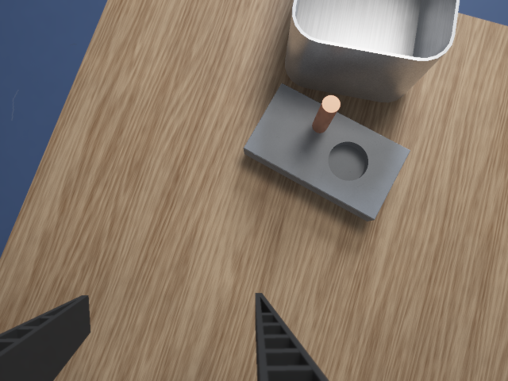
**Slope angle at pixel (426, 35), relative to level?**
about 90 degrees

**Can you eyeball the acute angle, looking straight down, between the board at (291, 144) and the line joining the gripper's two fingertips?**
about 30 degrees

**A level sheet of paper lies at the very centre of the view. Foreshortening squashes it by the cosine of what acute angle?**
about 8 degrees

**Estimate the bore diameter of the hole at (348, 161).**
about 1.0 inches

